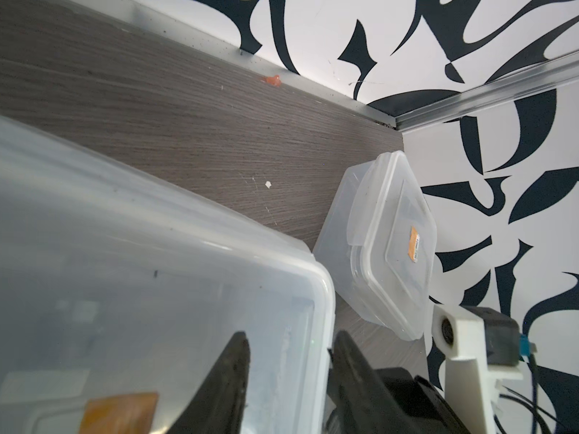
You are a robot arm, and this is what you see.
Should the orange sticker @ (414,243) be slid right or left to be centred horizontally, assuming the camera doesn't move?
left
State whether the lid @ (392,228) appears to the left or right of the gripper in the photo.
right
